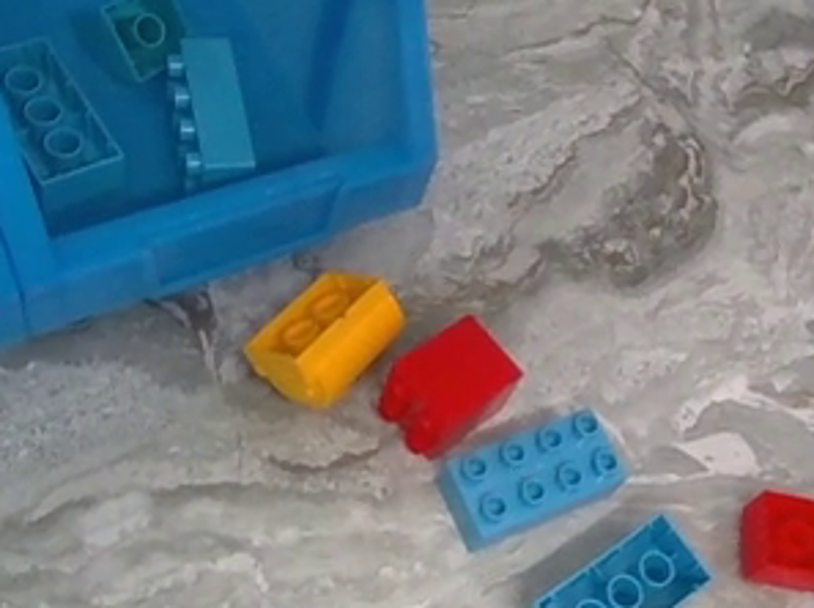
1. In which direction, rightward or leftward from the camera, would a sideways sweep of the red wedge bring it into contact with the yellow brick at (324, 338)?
leftward
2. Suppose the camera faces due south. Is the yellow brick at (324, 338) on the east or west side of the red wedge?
east
